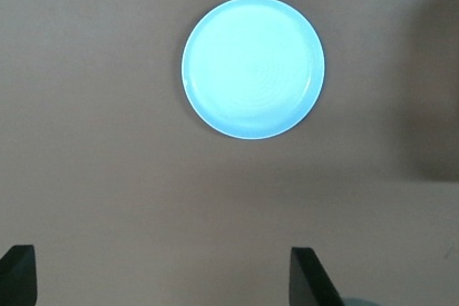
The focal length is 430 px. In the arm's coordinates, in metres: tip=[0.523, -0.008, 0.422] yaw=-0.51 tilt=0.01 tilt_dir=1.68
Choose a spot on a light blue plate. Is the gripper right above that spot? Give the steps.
Light blue plate: at (254, 56)
Spot straight below the gripper: (185, 129)
Gap right in the picture ≈ 0.094 m
Gap up in the picture ≈ 0.098 m
Picture right, in the arm's axes = (cos(yaw), sin(yaw)) = (cos(-0.51), sin(-0.51)) = (0.873, -0.488)
Picture up, in the arm's axes = (-sin(yaw), cos(yaw)) = (0.488, 0.873)
Move = gap right × picture right + gap up × picture up = 0.094 × (0.873, -0.488) + 0.098 × (0.488, 0.873) = (0.130, 0.040) m
Goal = tip + move = (0.523, -0.008) + (0.130, 0.040) = (0.653, 0.032) m
Length of the move = √(0.130² + 0.040²) = 0.136 m
Lined up (within 0.02 m)? 0.136 ≥ 0.02, so no
